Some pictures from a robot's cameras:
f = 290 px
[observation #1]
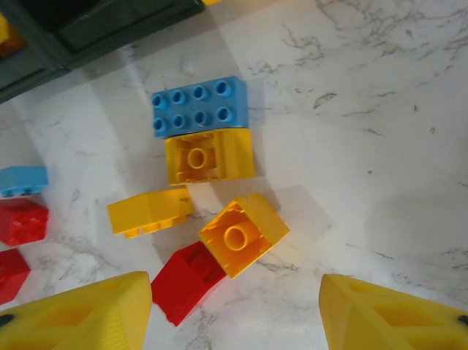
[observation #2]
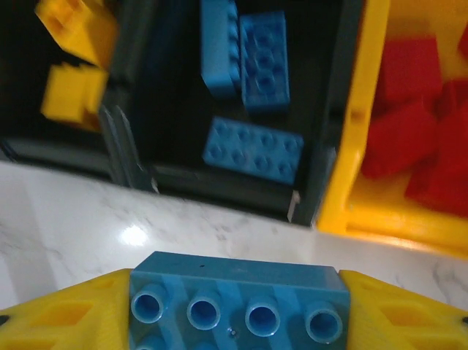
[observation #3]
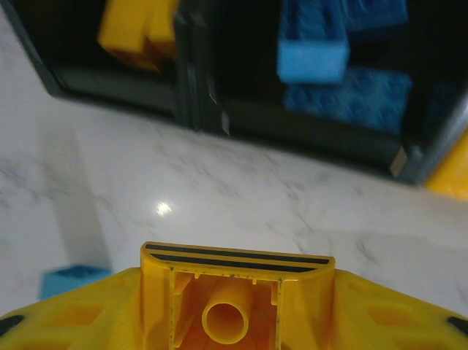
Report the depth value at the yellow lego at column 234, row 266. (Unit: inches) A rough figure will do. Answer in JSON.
{"result_in": 3}

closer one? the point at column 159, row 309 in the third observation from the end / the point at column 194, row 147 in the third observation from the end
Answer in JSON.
{"result": "point at column 194, row 147 in the third observation from the end"}

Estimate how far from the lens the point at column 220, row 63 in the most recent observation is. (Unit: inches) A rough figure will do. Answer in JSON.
{"result_in": 6}

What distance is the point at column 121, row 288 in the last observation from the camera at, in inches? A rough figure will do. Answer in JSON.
{"result_in": 3}

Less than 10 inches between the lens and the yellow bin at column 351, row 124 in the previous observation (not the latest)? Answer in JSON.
{"result": true}

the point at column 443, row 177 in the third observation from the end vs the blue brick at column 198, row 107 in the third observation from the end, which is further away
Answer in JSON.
{"result": "blue brick at column 198, row 107 in the third observation from the end"}

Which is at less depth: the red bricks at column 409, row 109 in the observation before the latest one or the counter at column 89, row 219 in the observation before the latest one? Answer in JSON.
{"result": "red bricks"}

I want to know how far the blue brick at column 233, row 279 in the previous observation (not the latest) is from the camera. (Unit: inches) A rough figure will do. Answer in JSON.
{"result_in": 3}

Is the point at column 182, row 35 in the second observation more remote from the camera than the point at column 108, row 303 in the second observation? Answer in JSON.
{"result": true}

